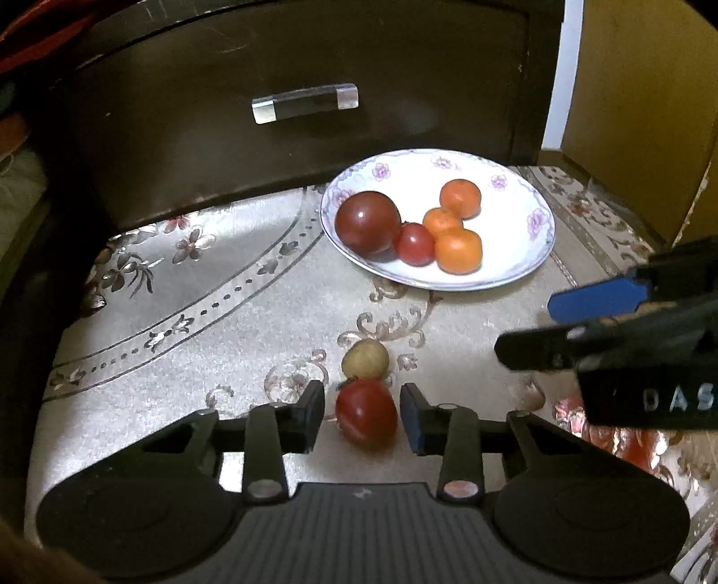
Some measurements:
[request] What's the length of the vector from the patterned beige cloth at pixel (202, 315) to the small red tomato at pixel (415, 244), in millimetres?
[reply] They're about 157 mm apart.
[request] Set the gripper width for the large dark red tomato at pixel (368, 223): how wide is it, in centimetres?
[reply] Best guess: 4.2 cm.
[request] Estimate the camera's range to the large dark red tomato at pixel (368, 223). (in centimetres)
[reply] The camera is 20.0 cm from the large dark red tomato at pixel (368, 223).
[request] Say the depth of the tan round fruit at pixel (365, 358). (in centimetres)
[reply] The depth is 17.1 cm.
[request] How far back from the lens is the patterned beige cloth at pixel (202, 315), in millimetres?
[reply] Maybe 221 mm.
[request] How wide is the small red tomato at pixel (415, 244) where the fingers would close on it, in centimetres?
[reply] Somewhere near 2.7 cm.
